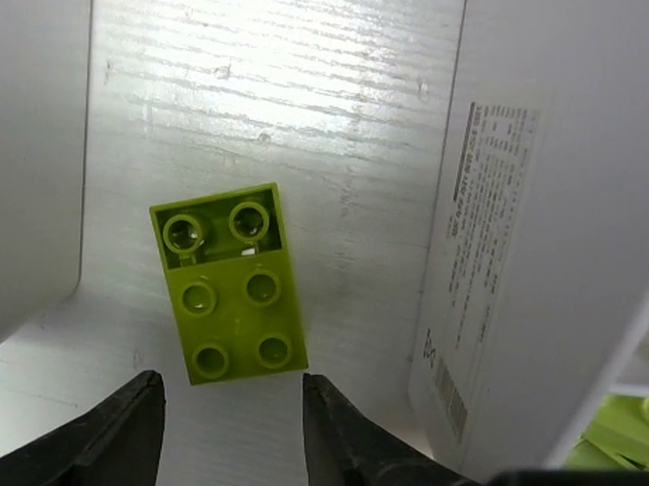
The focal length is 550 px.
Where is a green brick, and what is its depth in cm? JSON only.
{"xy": [223, 241], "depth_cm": 13.8}
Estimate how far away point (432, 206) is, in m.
0.147
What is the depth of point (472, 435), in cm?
10.2
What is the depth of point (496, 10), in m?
0.110
